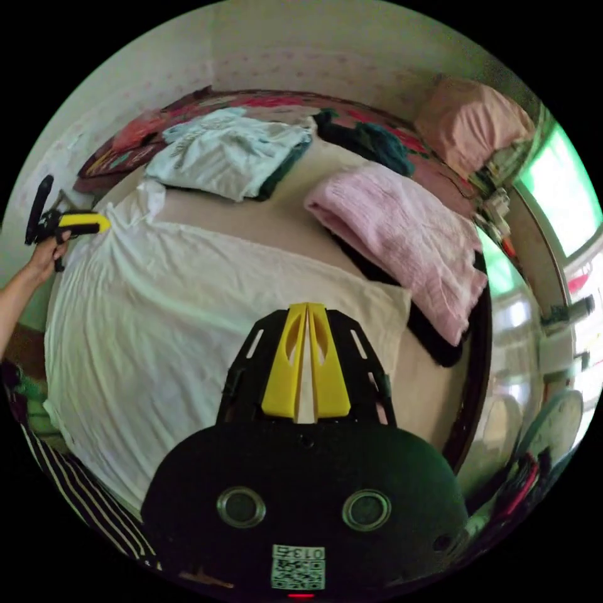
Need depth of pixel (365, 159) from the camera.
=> 34.9cm
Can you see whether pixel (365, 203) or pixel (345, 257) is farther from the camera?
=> Pixel (345, 257)
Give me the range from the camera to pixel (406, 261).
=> 20.9cm
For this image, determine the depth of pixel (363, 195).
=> 20.8cm
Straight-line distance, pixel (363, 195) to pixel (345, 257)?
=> 9.5cm
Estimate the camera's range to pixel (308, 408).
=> 19.2cm
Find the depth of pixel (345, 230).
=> 22.5cm
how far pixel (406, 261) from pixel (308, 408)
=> 22.7cm
